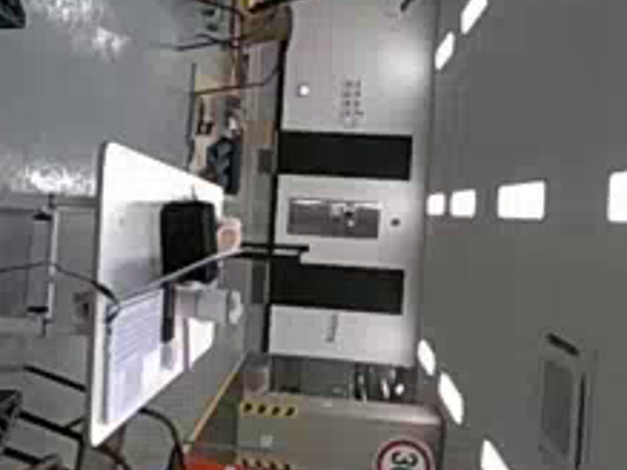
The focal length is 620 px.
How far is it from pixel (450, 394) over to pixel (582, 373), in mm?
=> 3519 mm.
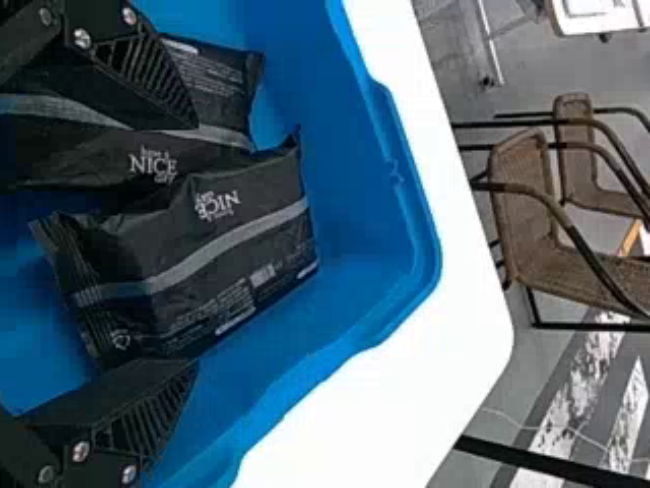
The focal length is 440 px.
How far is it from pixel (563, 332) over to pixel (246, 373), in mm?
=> 2654 mm.
